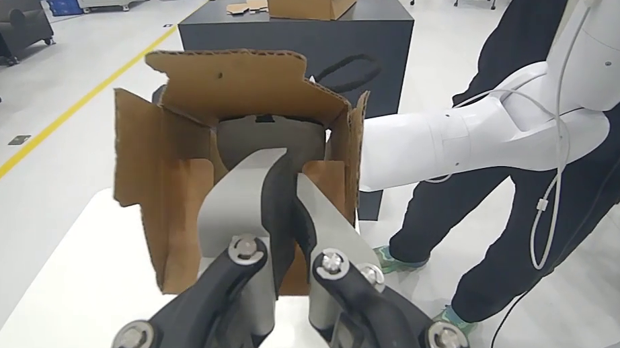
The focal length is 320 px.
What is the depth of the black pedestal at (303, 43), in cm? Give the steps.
Actual span ≈ 71.6 cm
Edges: (182, 22), (406, 61)
Span in pixels = √((406 - 182)² + (61 - 22)²) = 227 px
Distance from the camera = focal length · actual span / span in pixels = 320 · 71.6 / 227 = 100.9 cm
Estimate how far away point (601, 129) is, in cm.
34.8
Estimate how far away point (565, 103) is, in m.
0.342
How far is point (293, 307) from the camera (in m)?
0.512
